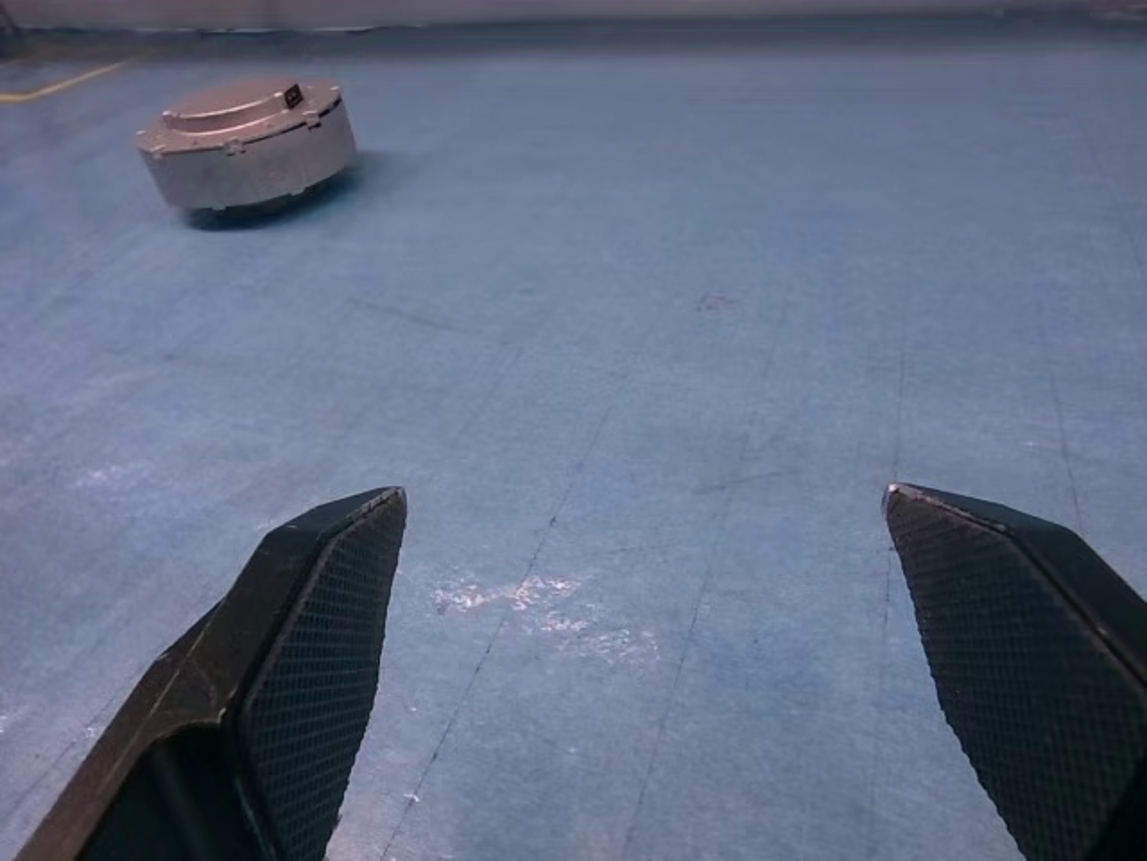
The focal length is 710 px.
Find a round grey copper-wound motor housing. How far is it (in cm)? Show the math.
Pixel: (248, 142)
Edge pixels: (150, 167), (346, 117)
Apparent span = √((346 − 150)² + (167 − 117)²) = 202 px
Physical span ≈ 9.4 cm
Depth = focal length × physical span ÷ apparent span = 710 × 9.4 ÷ 202 = 33.0 cm
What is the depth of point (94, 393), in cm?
25.0
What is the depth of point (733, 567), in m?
0.164
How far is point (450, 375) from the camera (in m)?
0.233
